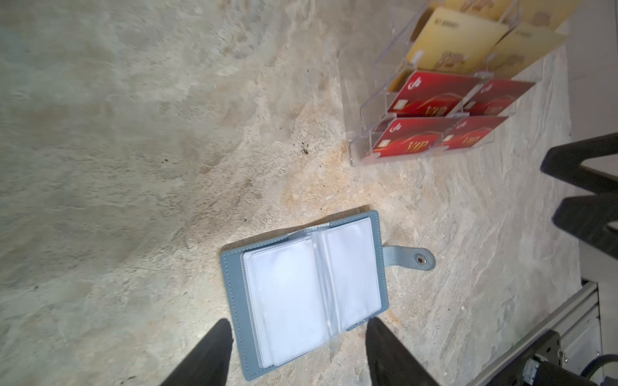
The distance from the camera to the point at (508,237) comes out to 34.3 centimetres.
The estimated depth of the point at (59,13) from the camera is 13.6 centimetres.
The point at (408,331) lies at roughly 25.7 centimetres from the camera.
